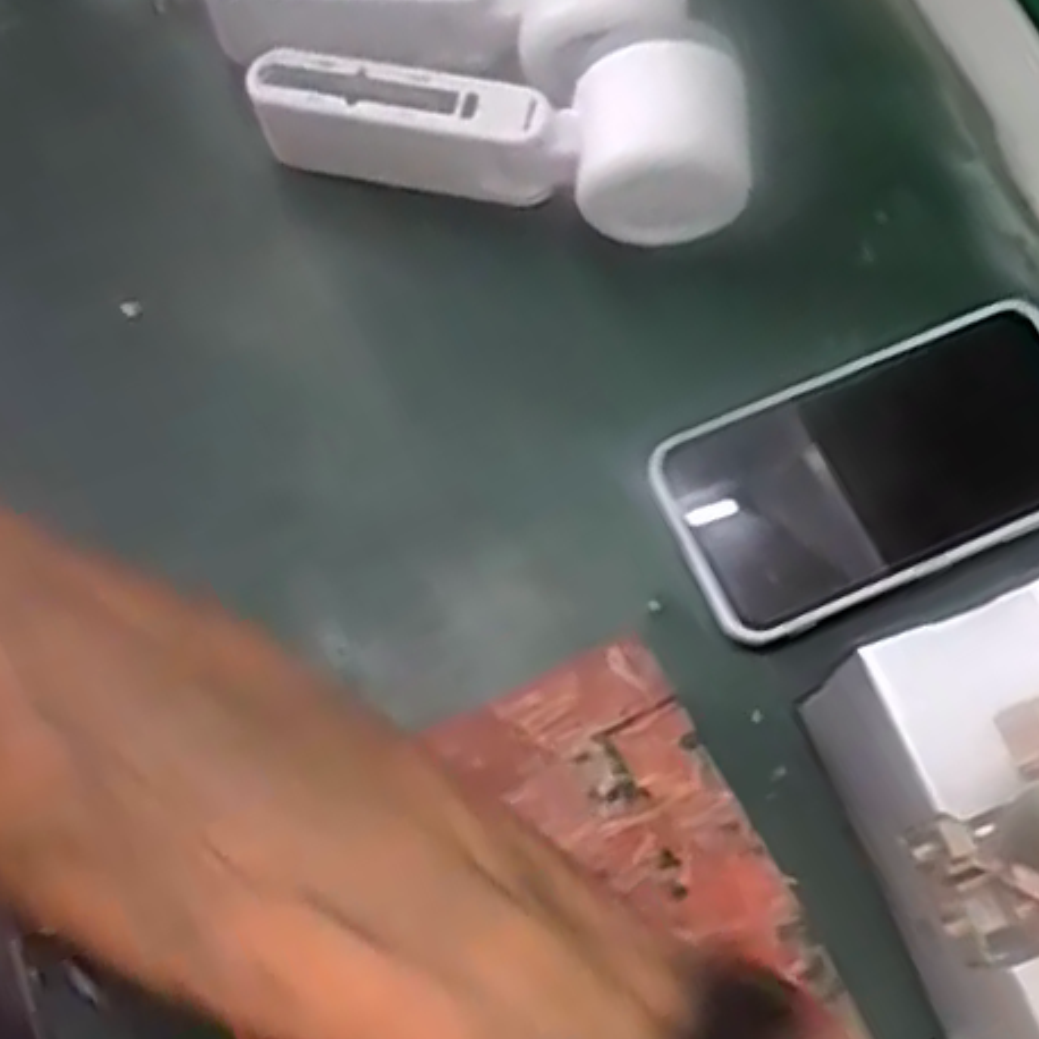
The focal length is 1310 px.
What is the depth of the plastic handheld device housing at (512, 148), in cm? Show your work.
Edges: (271, 151), (753, 135)
Real size ~ 16.2 cm
Size in the image = sqrt((753 - 271)**2 + (151 - 135)**2) = 482 px
Distance from the camera = focal length * real size / size in the image = 1310 * 16.2 / 482 = 44.0 cm
